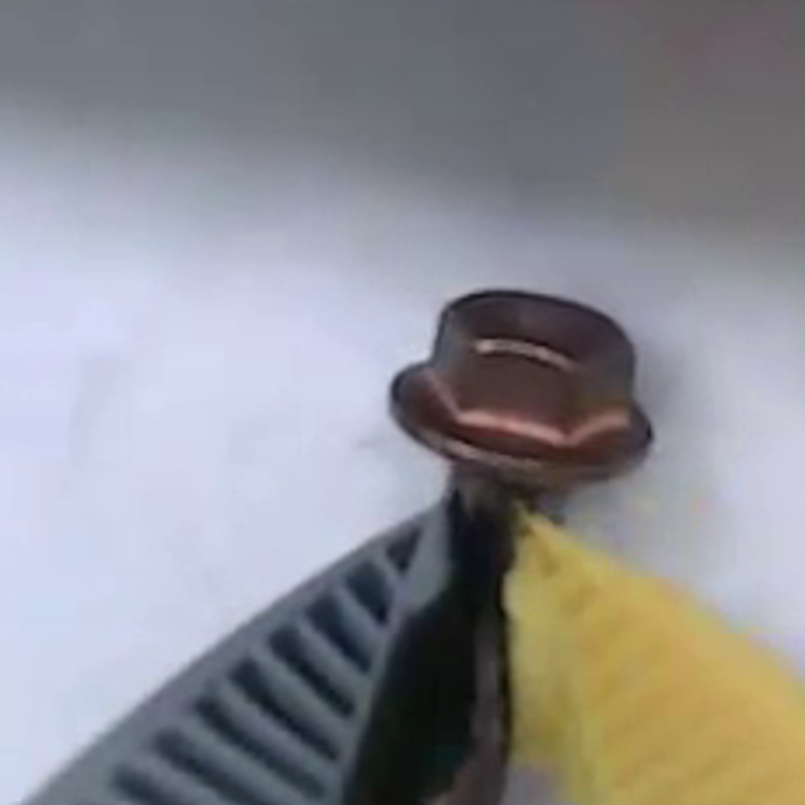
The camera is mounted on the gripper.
What's the minimum gripper opening that fits around the copper bolt (centimetres)? Leave out the unit.
1.8

Give me the depth of the copper bolt. Report lengths in centimetres. Leave out the unit.
11.5

